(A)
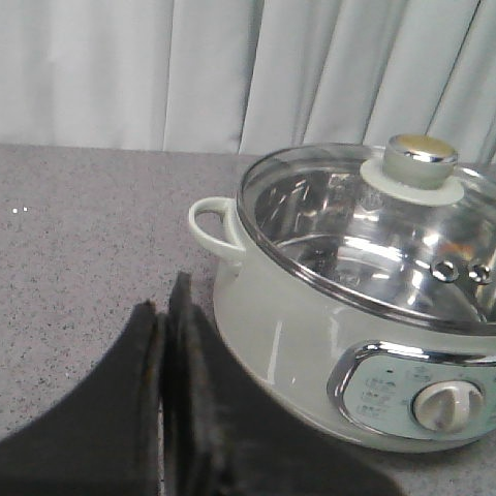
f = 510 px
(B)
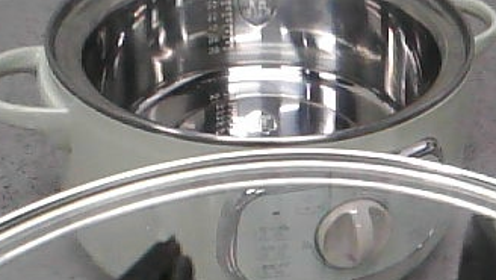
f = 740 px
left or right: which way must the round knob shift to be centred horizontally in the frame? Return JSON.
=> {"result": "left"}
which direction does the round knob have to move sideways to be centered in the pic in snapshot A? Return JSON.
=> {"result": "left"}
